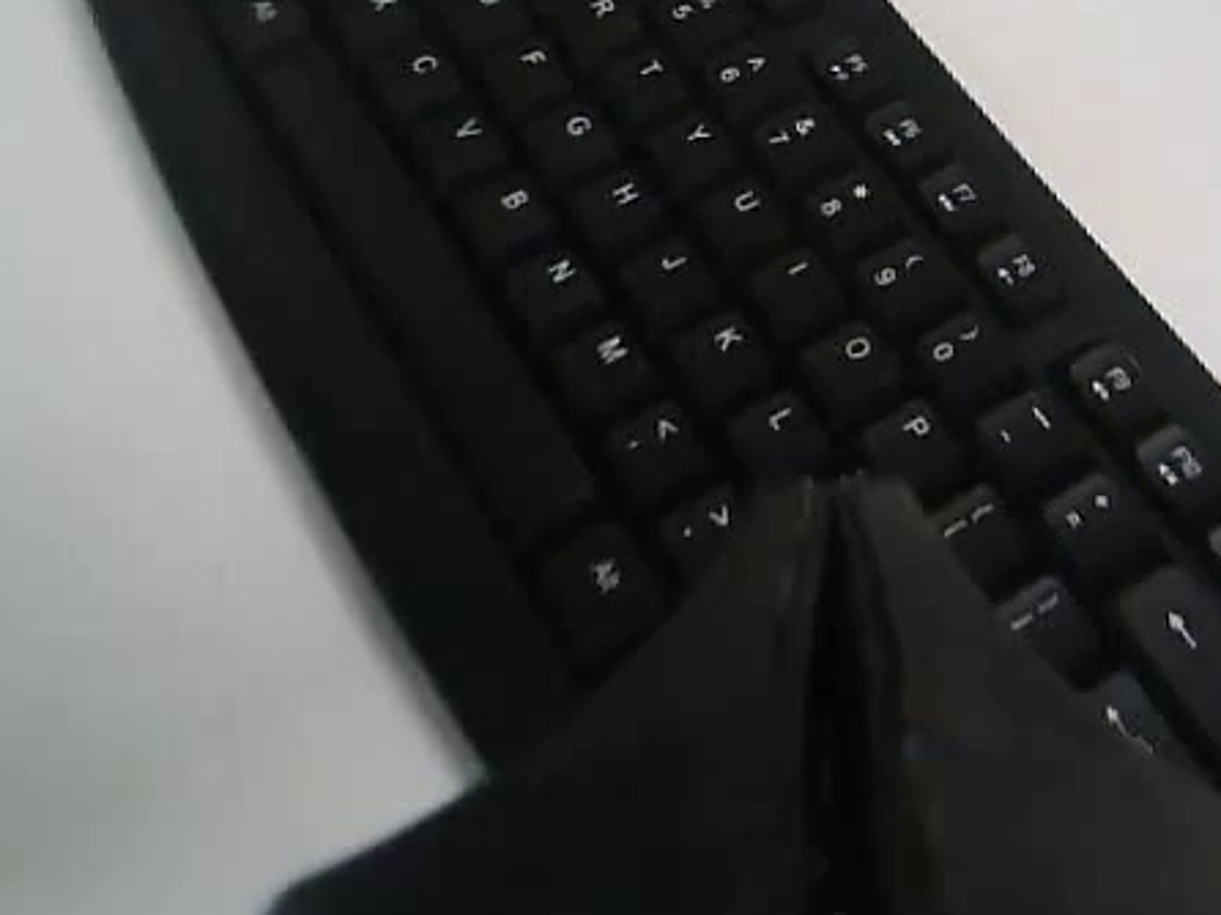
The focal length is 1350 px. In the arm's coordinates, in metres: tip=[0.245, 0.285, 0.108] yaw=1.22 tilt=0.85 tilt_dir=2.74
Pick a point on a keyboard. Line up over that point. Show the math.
Keyboard: at (598, 217)
Going straight down, the gripper lands at: (761, 800)
Gap right in the picture ≈ -0.034 m
Gap up in the picture ≈ 0.102 m
Picture right, in the arm's axes = (cos(yaw), sin(yaw)) = (cos(1.22), sin(1.22)) = (0.344, 0.939)
Picture up, in the arm's axes = (-sin(yaw), cos(yaw)) = (-0.939, 0.344)
Move = gap right · picture right + gap up · picture up = -0.034 · (0.344, 0.939) + 0.102 · (-0.939, 0.344) = (-0.107, 0.003) m
New position = tip + move = (0.245, 0.285) + (-0.107, 0.003) = (0.138, 0.288) m
Length of the move = √((-0.107)² + 0.003²) = 0.107 m
Lined up to begin with (within 0.02 m)? 0.107 ≥ 0.02, so no
